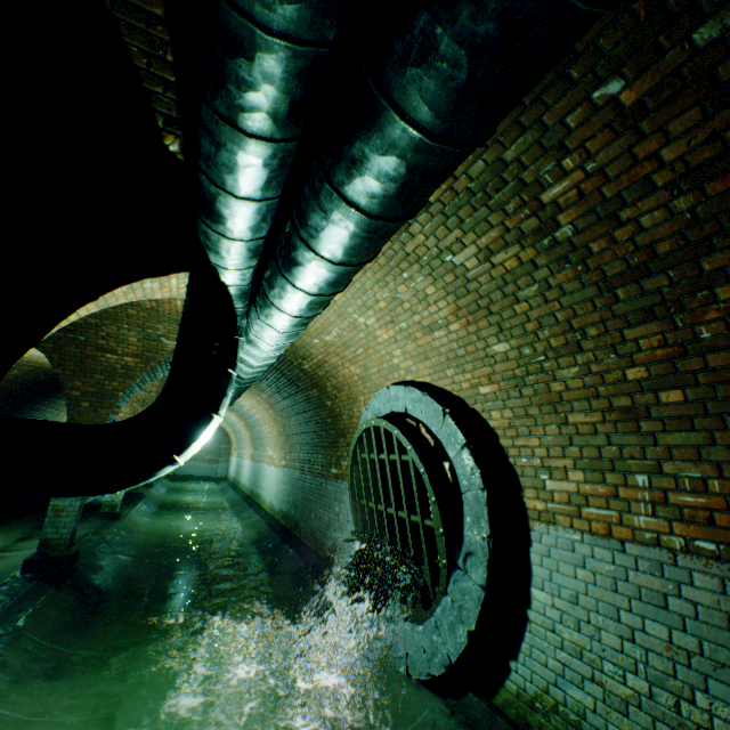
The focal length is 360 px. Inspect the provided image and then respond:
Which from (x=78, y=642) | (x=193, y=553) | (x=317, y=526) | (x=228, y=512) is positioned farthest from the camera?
(x=228, y=512)

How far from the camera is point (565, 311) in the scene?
285 cm

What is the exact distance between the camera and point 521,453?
138 inches

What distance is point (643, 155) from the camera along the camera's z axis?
1996 millimetres

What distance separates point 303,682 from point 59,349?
6.45 meters

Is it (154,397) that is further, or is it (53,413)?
(53,413)

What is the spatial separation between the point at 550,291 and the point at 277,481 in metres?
11.9

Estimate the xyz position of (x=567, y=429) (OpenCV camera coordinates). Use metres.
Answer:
(1.70, 0.54, 3.07)

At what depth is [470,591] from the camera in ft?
11.4

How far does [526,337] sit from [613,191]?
4.29 feet

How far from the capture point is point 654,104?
1828mm

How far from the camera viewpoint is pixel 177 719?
380 cm

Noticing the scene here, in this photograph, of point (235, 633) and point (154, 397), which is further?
point (154, 397)

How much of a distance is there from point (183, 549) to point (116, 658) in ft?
20.0

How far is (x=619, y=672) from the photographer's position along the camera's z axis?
2.50 meters

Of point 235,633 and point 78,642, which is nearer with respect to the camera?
point 78,642

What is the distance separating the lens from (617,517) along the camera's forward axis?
2.67 m

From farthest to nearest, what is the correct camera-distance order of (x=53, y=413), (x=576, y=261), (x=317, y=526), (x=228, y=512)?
(x=53, y=413) → (x=228, y=512) → (x=317, y=526) → (x=576, y=261)

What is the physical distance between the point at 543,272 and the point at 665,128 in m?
1.08

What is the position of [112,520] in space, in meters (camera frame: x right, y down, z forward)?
(-7.33, 4.52, 10.59)

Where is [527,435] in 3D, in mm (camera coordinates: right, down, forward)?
(1532, 661, 3439)

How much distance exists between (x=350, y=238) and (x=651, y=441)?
2.44 metres

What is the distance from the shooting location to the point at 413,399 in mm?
4676
